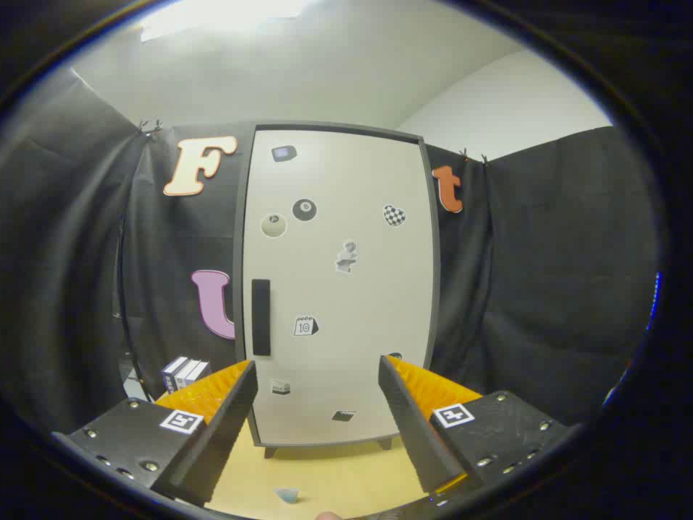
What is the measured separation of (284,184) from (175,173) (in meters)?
0.712

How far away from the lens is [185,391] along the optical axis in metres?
0.081

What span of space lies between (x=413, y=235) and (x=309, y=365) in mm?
334

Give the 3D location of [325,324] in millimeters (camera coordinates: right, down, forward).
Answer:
(-34, 126, 389)

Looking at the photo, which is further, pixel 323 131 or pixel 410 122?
pixel 410 122

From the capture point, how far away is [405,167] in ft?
1.474

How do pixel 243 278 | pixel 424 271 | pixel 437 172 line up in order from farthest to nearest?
pixel 437 172 → pixel 424 271 → pixel 243 278

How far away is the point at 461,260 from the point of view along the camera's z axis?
3.511ft

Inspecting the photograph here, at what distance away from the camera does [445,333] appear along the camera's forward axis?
104.0 centimetres

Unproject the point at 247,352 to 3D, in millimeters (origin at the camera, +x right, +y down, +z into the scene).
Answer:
(-167, 183, 355)

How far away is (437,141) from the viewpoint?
1648 millimetres

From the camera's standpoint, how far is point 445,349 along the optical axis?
1.045 meters

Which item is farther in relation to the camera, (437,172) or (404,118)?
(404,118)

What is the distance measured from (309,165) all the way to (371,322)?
0.347 m

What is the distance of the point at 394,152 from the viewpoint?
45.0 centimetres

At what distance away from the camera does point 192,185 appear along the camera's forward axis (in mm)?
740

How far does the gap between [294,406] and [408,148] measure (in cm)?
66.1

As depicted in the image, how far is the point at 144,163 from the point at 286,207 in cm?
91.7

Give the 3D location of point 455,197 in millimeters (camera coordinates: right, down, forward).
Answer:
(558, -363, 1079)

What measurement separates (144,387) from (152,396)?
0.068 metres

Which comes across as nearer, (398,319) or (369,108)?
(398,319)

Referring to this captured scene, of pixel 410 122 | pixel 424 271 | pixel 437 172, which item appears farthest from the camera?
pixel 410 122

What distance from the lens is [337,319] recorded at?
39.4cm
